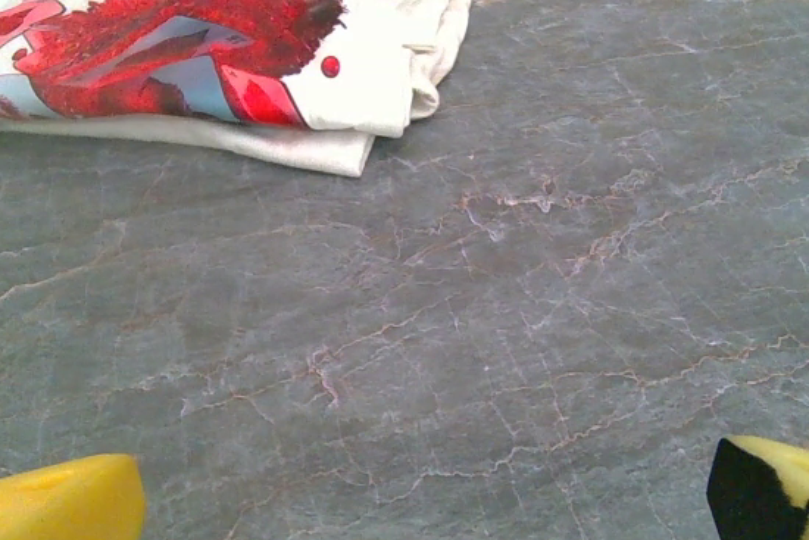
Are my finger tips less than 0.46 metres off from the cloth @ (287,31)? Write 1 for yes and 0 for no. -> 1
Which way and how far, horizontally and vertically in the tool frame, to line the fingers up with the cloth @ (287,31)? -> 0.063 metres to the left; 0.049 metres up
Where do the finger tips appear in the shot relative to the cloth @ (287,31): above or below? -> below
